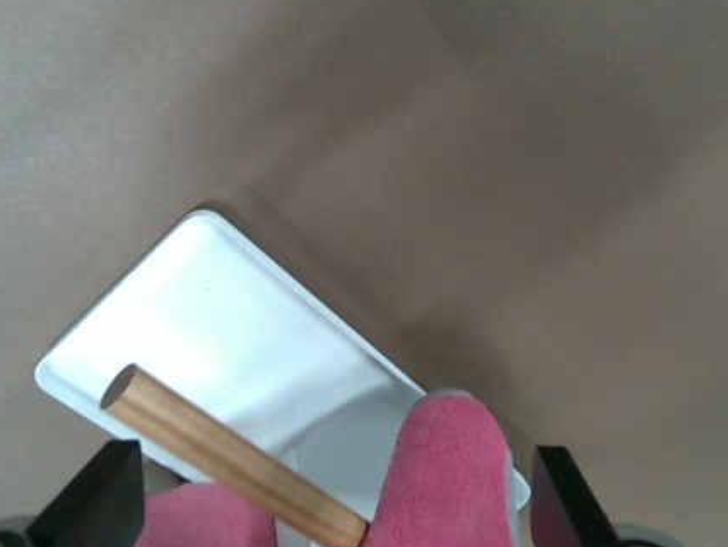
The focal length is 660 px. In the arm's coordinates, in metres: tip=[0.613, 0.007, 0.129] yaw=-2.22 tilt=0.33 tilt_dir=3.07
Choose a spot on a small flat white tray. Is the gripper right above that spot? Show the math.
Small flat white tray: at (214, 329)
Spot straight below the gripper: (297, 267)
Offset right in the picture ≈ -0.038 m
Offset up in the picture ≈ -0.025 m
Picture right, in the arm's axes = (cos(yaw), sin(yaw)) = (cos(-2.22), sin(-2.22)) = (-0.605, -0.797)
Picture up, in the arm's axes = (-sin(yaw), cos(yaw)) = (0.797, -0.605)
Move = offset right × picture right + offset up × picture up = -0.038 × (-0.605, -0.797) + (-0.025) × (0.797, -0.605) = (0.003, 0.045) m
New position = tip + move = (0.613, 0.007) + (0.003, 0.045) = (0.616, 0.052) m
Distance to move = √(0.003² + 0.045²) = 0.045 m
Lined up (within 0.02 m)? 0.045 ≥ 0.02, so no
